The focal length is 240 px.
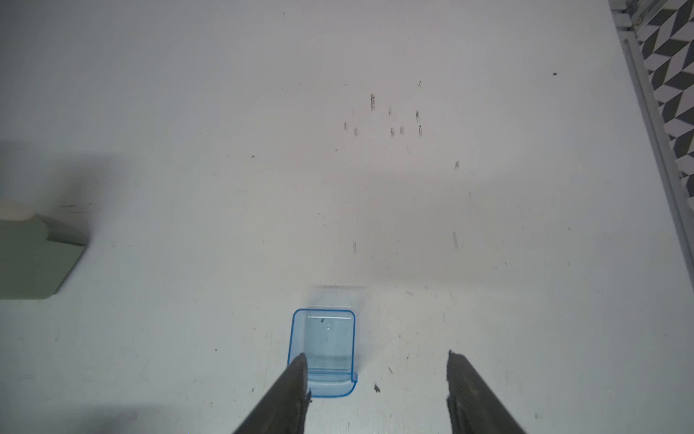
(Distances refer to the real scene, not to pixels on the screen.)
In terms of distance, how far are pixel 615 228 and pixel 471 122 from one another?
0.176 metres

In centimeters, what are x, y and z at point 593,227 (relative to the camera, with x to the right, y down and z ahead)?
(24.1, 0.5, 24.7)

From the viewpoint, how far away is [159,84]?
284mm

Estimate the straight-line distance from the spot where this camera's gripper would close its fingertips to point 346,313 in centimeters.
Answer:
12.9

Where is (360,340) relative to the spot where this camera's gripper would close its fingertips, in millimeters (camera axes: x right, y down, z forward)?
(-1, 47, 120)

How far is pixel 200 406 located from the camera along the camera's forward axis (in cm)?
19.9

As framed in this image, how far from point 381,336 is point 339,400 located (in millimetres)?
59

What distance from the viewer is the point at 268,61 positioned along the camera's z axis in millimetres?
296

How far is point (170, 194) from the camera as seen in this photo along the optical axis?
0.812ft

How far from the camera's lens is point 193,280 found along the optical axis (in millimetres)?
225

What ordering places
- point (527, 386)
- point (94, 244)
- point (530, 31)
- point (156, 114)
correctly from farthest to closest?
point (530, 31) → point (156, 114) → point (94, 244) → point (527, 386)

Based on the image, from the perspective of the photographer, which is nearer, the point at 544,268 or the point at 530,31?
the point at 544,268

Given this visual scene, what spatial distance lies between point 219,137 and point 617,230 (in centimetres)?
42.8

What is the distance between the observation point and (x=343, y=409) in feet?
0.657

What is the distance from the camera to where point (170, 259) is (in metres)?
0.230

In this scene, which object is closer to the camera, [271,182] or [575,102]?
[271,182]

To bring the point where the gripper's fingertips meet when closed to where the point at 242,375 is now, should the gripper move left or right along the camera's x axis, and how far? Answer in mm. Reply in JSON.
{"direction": "left", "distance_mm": 102}

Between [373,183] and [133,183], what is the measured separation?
248mm

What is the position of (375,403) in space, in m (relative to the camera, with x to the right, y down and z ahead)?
(0.016, 0.141, 0.202)

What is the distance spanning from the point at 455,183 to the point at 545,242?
0.102m

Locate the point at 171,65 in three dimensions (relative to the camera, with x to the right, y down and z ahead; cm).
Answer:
(-22.3, -17.6, 29.2)

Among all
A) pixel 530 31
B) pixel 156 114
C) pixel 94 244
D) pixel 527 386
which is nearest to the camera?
pixel 527 386

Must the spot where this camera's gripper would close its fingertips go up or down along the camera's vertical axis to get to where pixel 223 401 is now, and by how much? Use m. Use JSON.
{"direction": "down", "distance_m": 0.087}

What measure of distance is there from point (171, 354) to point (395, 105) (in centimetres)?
31.9

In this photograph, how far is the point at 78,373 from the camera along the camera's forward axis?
8.03 inches

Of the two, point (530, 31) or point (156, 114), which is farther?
point (530, 31)

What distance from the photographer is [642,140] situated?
0.906ft
